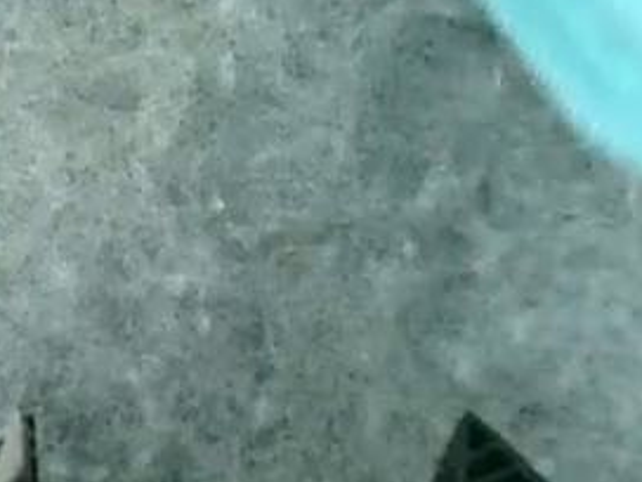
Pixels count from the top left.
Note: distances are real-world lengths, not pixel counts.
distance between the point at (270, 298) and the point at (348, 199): 0.02 m.
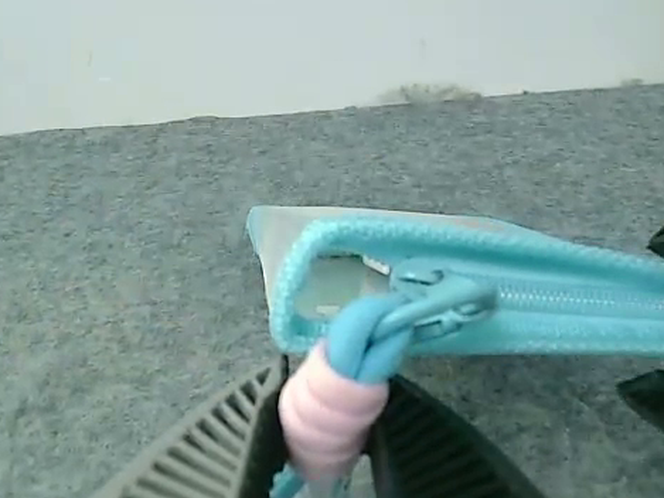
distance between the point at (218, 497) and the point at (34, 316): 0.27 m.
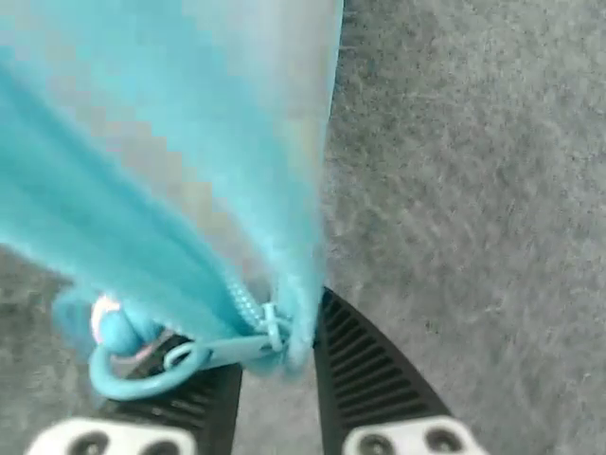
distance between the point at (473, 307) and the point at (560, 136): 0.10 m.
